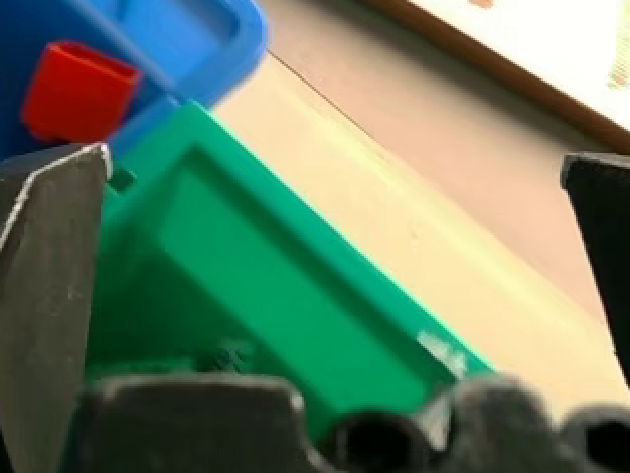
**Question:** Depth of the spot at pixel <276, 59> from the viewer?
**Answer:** Maybe 30.6 cm.

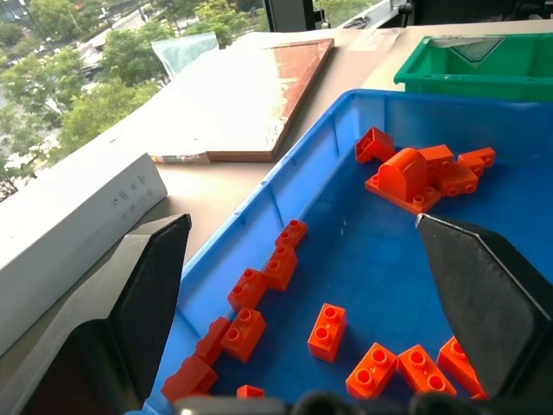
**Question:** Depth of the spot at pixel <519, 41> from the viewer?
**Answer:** Maybe 35.1 cm.

